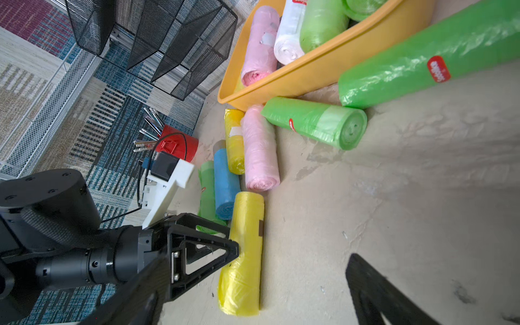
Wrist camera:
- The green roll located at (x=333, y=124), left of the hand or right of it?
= right
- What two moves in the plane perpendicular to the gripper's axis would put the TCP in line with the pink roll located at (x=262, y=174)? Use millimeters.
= right 7; down 39
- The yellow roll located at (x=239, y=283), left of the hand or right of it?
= left
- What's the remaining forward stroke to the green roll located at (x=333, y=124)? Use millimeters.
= 122
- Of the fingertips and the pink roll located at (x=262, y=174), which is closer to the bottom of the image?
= the fingertips
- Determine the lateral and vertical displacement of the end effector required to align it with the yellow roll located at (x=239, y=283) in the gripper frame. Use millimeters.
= left 22; down 127
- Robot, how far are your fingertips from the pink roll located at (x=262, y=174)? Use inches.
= 6.3
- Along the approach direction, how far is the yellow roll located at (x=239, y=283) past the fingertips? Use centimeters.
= 6.9
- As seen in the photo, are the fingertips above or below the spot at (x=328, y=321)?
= above
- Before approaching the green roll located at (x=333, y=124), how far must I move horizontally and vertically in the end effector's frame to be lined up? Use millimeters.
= right 77; up 35
